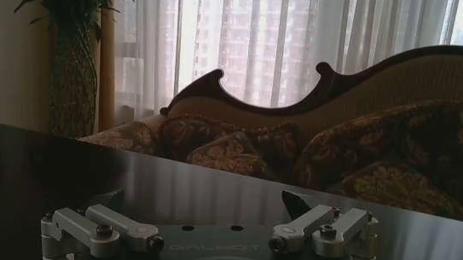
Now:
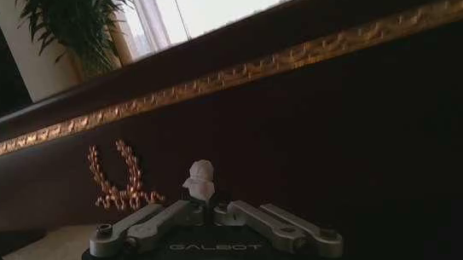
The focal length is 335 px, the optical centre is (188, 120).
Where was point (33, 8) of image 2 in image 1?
out of view
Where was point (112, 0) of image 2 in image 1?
out of view
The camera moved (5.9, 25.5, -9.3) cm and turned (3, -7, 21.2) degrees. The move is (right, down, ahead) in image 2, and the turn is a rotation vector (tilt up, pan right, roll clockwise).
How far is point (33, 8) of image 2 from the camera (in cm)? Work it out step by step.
In image 1: out of view, so can't triangulate
Depth ≈ 215.4 cm
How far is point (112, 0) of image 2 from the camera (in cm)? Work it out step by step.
In image 1: out of view, so can't triangulate
Depth ≈ 239.1 cm
